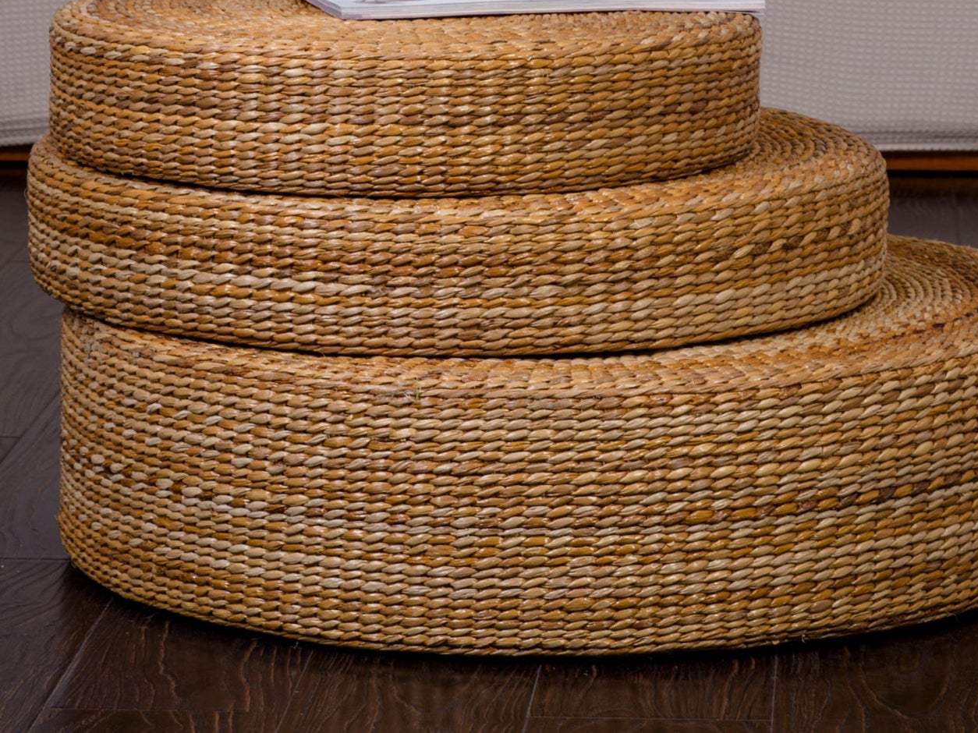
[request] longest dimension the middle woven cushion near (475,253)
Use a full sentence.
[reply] A ruler laid along the middle woven cushion near (475,253) would read about 0.52m.
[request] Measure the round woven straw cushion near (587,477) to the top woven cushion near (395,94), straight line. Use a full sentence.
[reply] As the crow flies, the round woven straw cushion near (587,477) to the top woven cushion near (395,94) is 0.26m.
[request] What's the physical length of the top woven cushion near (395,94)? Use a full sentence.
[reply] The actual length of the top woven cushion near (395,94) is close to 0.44m.
